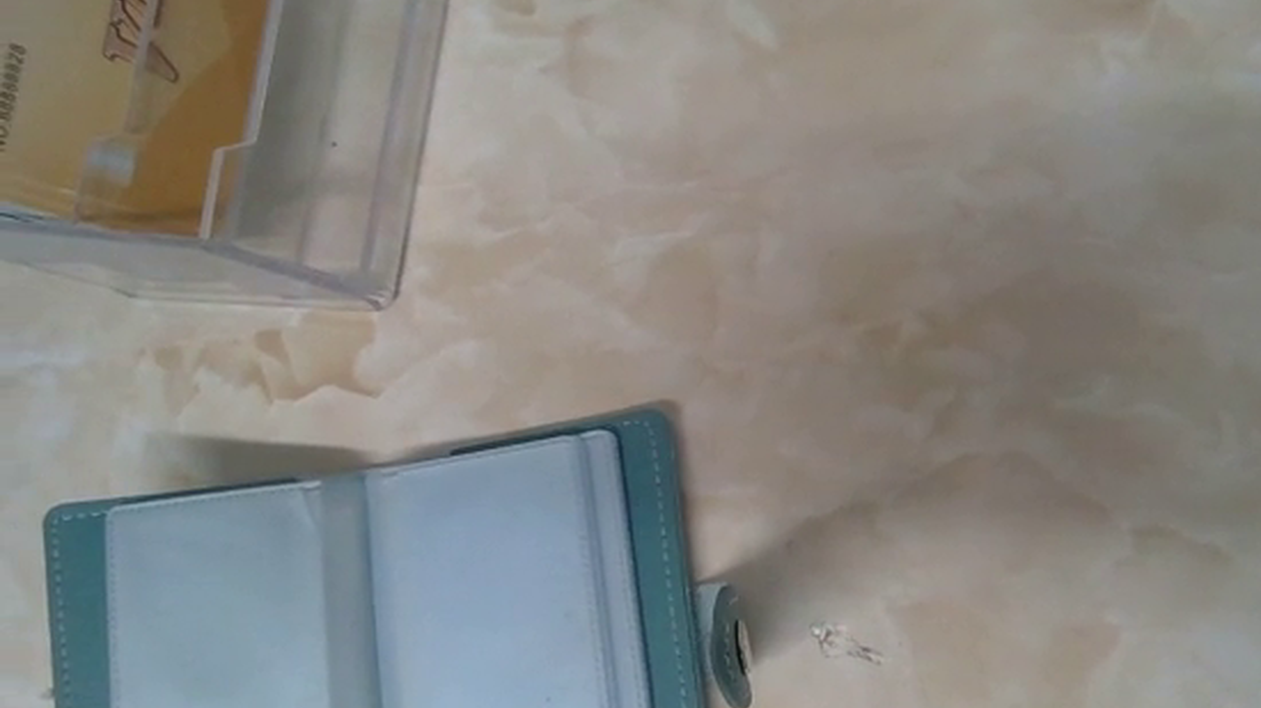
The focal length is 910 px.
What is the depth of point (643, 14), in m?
0.23
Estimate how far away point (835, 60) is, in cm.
21.4
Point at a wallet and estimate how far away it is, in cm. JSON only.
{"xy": [491, 633], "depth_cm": 21.1}
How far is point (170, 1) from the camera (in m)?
0.22
